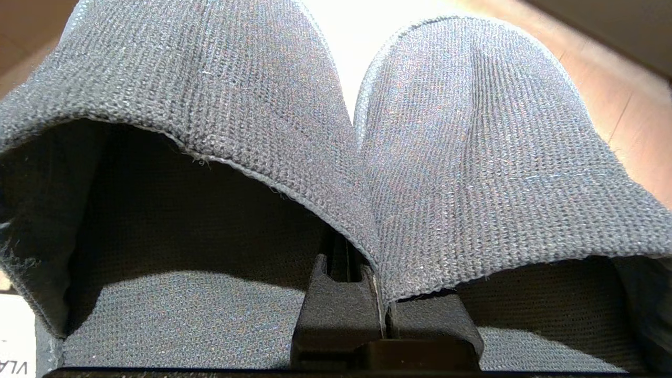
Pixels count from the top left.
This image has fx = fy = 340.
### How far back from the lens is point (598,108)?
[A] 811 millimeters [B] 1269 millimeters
A

